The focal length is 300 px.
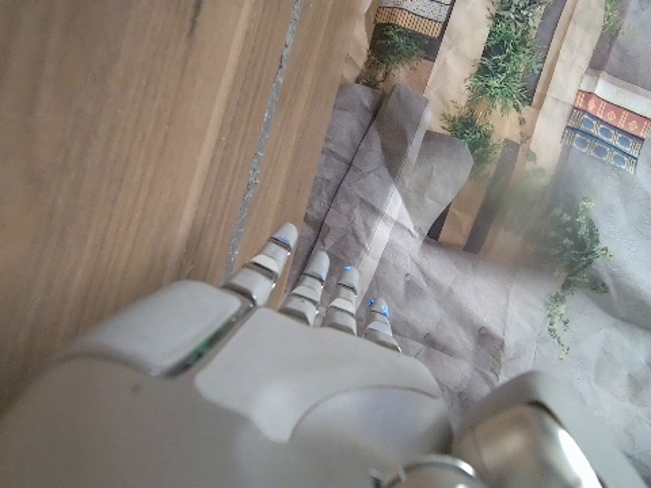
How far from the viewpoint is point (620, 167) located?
0.473 m

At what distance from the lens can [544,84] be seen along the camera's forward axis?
0.498 m

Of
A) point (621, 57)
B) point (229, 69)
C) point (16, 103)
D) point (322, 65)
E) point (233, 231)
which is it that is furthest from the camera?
point (621, 57)

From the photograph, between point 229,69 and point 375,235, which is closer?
point 229,69

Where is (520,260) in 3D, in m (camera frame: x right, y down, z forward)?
(0.352, 0.028, 0.505)

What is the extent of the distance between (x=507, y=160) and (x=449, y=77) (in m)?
0.166

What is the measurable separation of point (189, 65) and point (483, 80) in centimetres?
51.1

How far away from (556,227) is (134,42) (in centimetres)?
58.2

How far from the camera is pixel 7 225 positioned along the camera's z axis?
0.370ft

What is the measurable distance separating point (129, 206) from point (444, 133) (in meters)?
0.484

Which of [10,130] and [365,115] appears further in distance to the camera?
[365,115]

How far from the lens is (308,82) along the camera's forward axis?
0.374m

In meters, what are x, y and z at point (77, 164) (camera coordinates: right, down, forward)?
(-0.091, -0.027, 0.129)

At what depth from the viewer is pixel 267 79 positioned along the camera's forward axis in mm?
267

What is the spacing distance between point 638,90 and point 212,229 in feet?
2.351

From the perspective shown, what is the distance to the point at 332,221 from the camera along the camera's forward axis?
0.537 m

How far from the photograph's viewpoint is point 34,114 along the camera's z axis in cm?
11.1

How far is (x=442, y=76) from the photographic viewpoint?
510mm

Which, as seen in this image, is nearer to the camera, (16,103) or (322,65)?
(16,103)

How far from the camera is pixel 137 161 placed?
15.6 cm

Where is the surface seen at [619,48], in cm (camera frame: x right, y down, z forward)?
(51.6, -31.9, 47.9)

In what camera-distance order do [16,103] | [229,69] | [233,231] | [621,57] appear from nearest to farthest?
[16,103] < [229,69] < [233,231] < [621,57]

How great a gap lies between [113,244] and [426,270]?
46.2 cm
